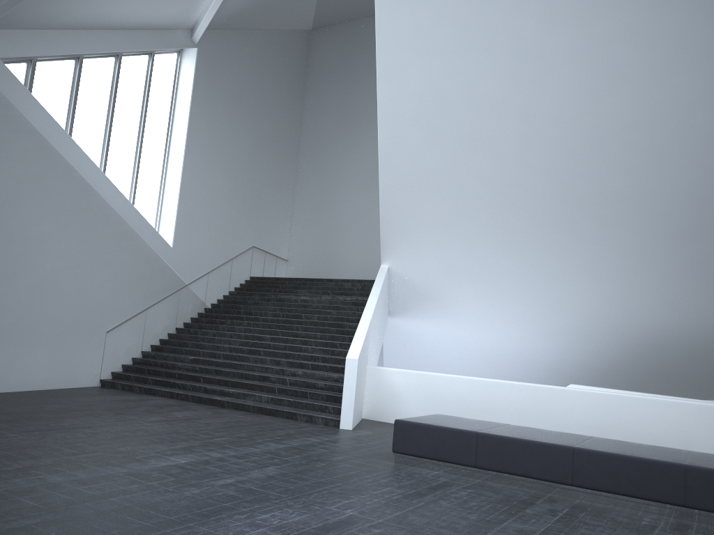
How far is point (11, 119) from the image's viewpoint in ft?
38.2

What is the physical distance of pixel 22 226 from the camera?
12.0 m

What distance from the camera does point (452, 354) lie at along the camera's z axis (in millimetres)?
18157

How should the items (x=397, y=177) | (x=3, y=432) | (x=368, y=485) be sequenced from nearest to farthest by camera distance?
(x=368, y=485), (x=3, y=432), (x=397, y=177)

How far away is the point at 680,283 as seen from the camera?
39.0 ft

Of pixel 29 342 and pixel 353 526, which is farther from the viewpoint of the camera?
pixel 29 342

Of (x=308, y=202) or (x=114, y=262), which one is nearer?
(x=114, y=262)

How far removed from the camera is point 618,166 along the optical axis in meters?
10.9

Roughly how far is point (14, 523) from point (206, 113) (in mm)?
15569

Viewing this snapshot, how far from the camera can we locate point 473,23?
1068cm

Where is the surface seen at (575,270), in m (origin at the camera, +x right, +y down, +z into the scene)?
(4.66, 0.07, 13.19)

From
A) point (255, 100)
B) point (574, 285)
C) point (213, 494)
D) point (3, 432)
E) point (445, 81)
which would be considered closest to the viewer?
point (213, 494)

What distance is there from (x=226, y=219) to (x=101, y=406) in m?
9.96

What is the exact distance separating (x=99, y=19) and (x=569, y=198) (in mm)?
10504

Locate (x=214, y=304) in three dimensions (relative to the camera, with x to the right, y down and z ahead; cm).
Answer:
(-447, 117, 1936)

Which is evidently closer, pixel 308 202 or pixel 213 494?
pixel 213 494

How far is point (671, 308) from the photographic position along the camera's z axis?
1241 centimetres

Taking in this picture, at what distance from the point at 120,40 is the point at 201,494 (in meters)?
12.2

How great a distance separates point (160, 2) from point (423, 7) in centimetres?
670

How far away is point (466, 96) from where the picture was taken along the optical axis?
11.8m

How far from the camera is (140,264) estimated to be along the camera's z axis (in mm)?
15764

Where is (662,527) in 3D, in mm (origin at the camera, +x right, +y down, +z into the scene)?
(3003, 2558, 6073)

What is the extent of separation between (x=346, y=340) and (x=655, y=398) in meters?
7.12
